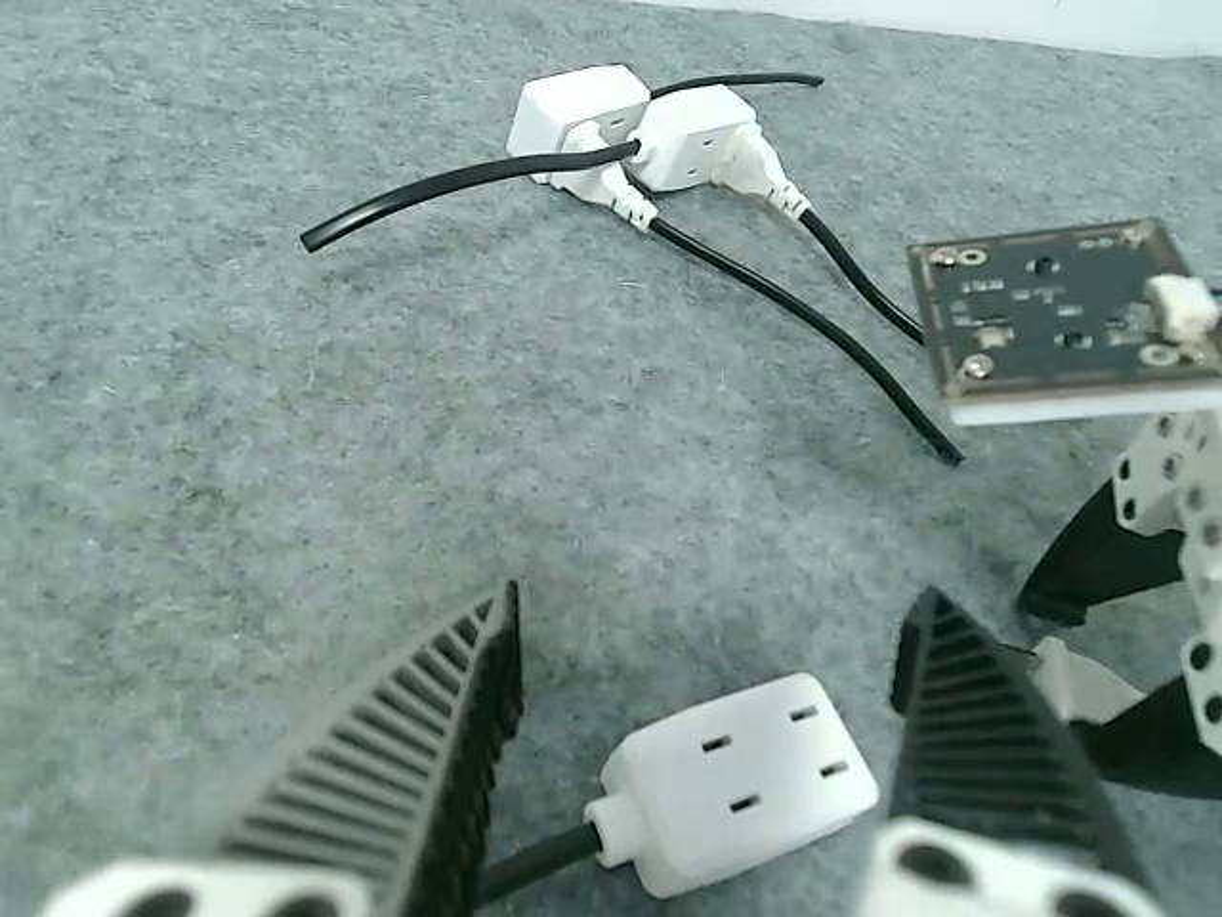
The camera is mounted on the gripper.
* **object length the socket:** 0.056 m
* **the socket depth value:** 0.167 m
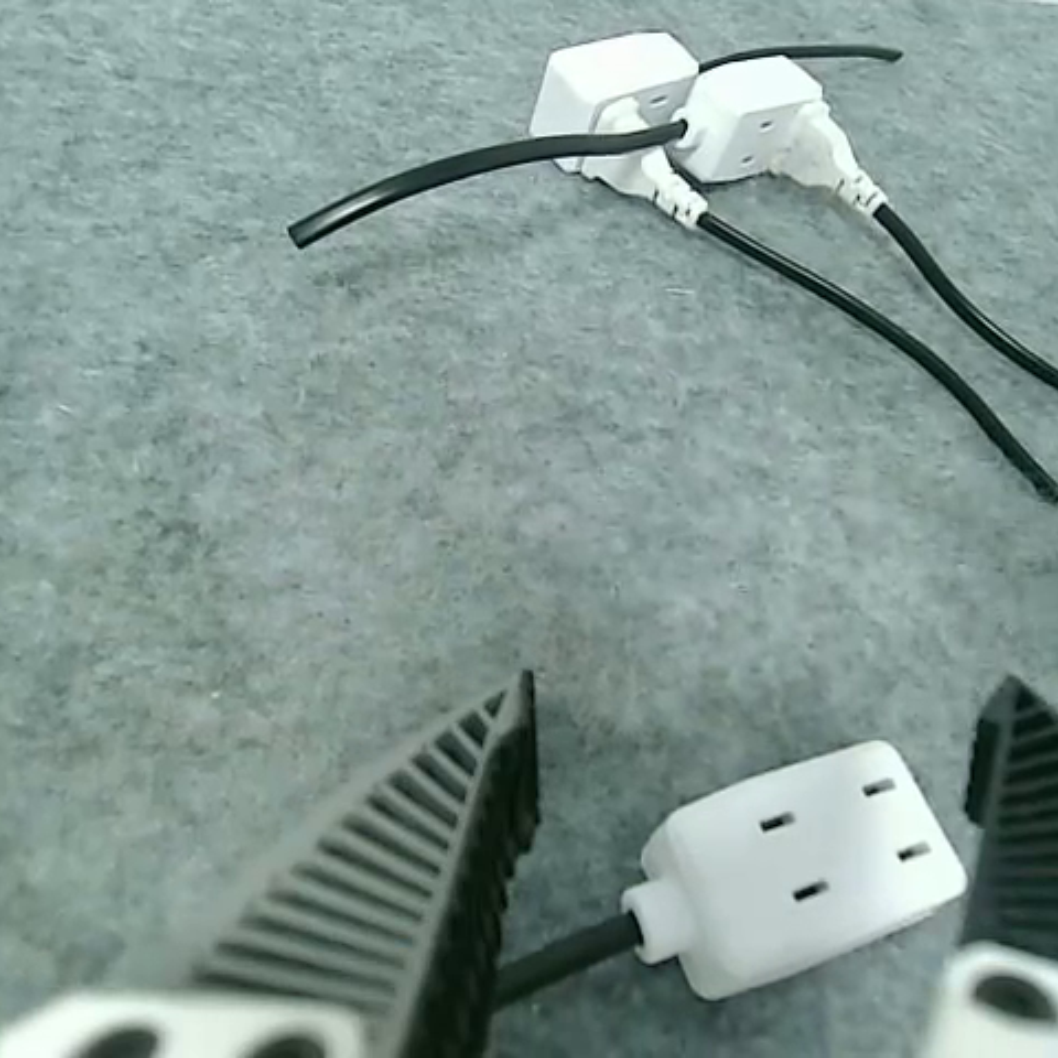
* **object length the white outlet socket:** 0.056 m
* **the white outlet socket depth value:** 0.166 m
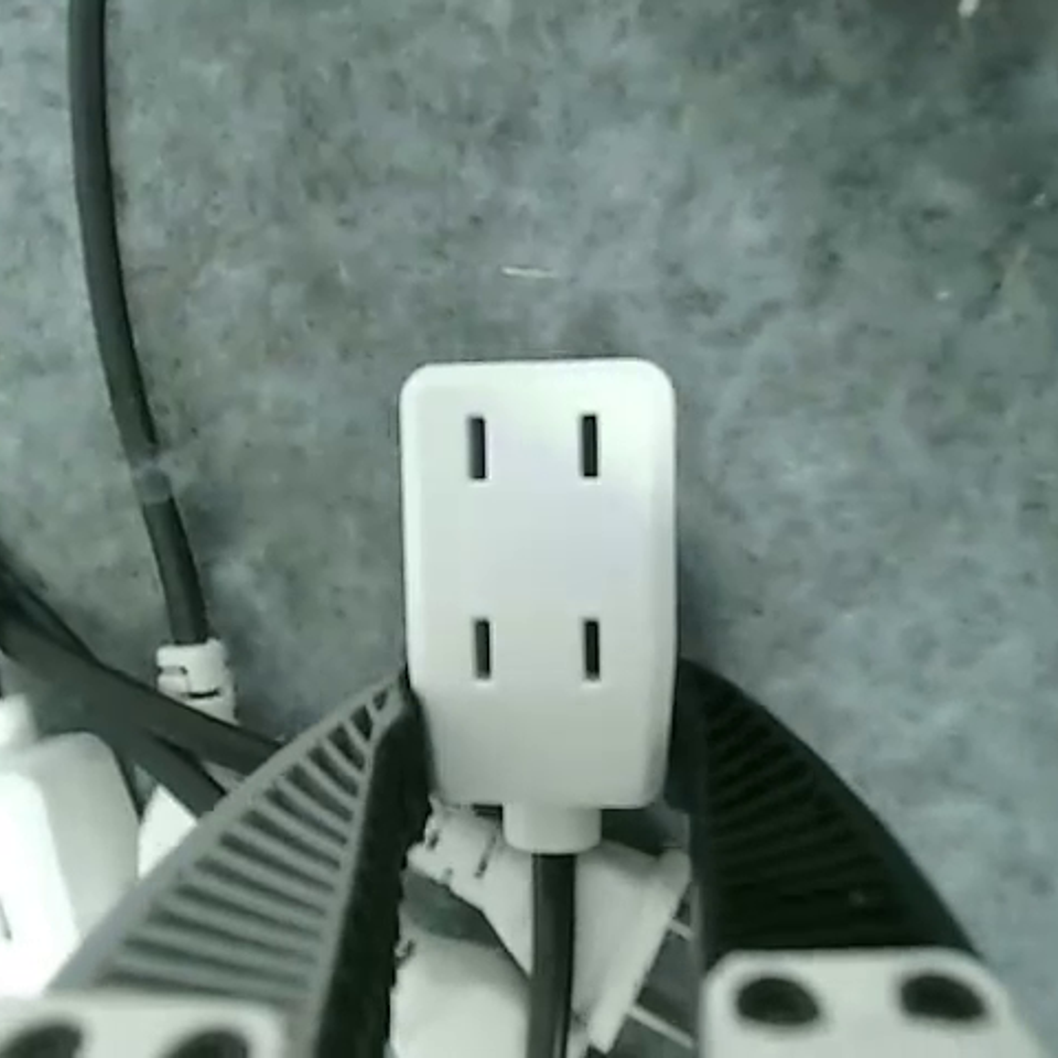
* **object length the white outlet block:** 0.049 m
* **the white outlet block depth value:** 0.107 m
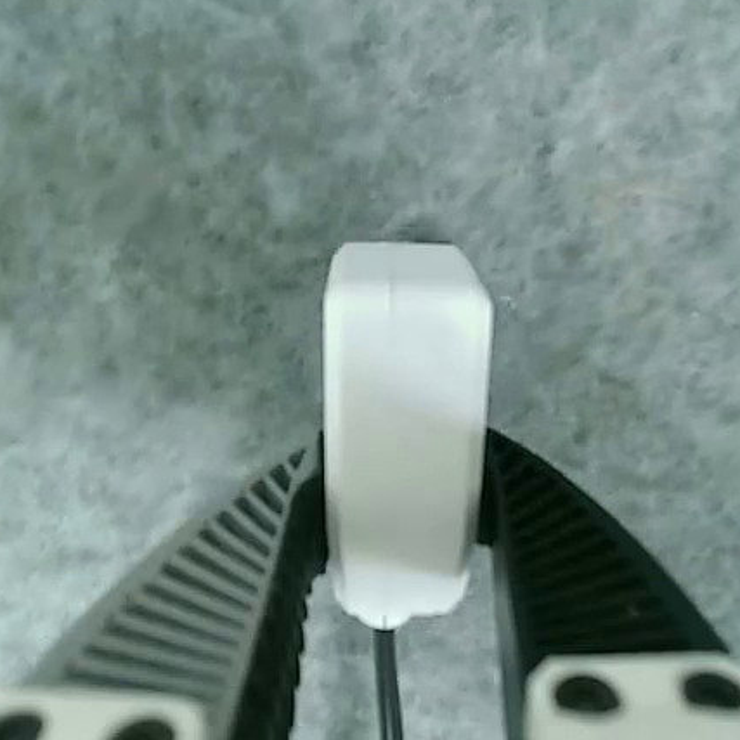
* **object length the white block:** 0.055 m
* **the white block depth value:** 0.104 m
